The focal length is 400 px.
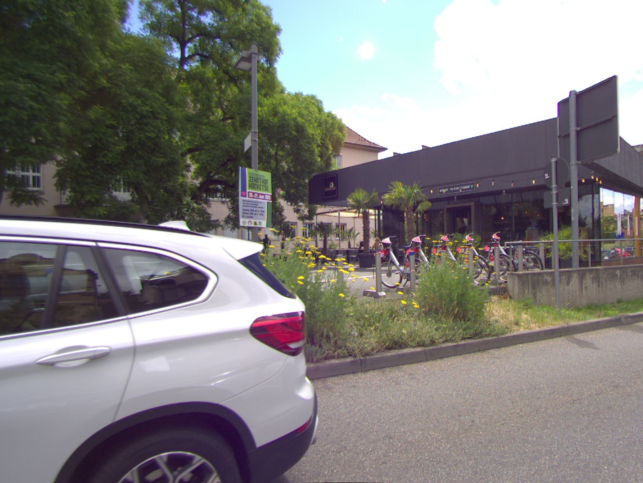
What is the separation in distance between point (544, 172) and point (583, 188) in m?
9.16

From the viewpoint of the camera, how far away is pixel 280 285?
2.50 meters

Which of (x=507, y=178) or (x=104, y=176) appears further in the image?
(x=507, y=178)

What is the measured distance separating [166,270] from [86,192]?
11.2 meters

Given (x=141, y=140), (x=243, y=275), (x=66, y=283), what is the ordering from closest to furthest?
1. (x=66, y=283)
2. (x=243, y=275)
3. (x=141, y=140)

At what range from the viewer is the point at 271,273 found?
102 inches

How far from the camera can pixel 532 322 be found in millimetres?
6497

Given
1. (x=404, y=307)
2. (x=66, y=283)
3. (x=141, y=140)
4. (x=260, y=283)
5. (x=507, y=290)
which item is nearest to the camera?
(x=66, y=283)

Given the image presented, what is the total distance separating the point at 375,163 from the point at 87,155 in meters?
10.4

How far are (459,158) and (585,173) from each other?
183 inches

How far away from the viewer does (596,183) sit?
15.7 metres

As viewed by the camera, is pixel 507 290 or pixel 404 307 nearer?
pixel 404 307

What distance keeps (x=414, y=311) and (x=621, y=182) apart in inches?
574

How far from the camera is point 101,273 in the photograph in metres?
2.66

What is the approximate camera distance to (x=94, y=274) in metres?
2.60

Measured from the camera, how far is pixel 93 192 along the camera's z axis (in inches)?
451

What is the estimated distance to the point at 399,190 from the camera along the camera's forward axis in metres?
14.7

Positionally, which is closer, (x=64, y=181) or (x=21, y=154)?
(x=21, y=154)

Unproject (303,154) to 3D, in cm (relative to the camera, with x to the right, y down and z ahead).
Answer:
(-66, -323, 1541)

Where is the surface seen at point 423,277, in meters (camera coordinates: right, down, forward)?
(1.76, 0.60, 6.71)

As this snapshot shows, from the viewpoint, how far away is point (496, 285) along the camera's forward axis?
27.1ft

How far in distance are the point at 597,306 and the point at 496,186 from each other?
8.79 m

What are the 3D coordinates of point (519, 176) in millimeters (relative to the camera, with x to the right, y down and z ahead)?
(8008, -2505, 15471)
